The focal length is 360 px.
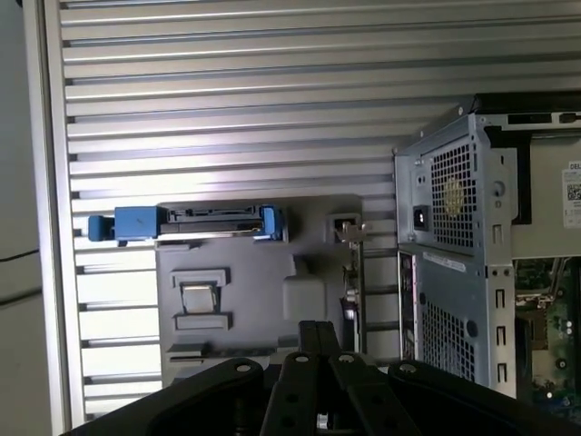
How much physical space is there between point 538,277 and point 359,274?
0.694 ft

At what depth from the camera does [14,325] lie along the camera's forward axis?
1.183 m

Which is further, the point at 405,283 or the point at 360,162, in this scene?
the point at 360,162

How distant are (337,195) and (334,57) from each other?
146mm

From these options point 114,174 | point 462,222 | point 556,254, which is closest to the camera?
point 556,254

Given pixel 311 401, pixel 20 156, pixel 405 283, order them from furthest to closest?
pixel 20 156
pixel 405 283
pixel 311 401

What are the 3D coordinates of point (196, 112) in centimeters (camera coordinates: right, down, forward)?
(-9.9, -11.5, 37.7)

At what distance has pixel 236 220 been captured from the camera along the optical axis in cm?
22.5

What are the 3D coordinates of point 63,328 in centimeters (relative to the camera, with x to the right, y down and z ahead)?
(-24.6, 11.5, 38.4)

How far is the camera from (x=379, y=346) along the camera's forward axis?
0.383m

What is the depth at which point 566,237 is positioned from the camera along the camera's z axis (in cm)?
22.5

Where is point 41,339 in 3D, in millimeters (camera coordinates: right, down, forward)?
(-833, 391, 1183)

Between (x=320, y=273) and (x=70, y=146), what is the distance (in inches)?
11.68

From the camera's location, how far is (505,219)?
0.209 m

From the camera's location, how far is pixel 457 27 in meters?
0.375

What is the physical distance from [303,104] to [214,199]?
0.137 meters

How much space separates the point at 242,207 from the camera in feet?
0.740

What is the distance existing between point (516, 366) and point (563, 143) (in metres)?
0.143

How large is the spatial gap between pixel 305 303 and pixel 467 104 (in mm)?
160

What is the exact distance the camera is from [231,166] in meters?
0.378

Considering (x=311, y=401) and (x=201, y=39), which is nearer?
(x=311, y=401)

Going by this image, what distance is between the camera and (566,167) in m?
0.224

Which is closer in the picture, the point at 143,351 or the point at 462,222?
the point at 462,222
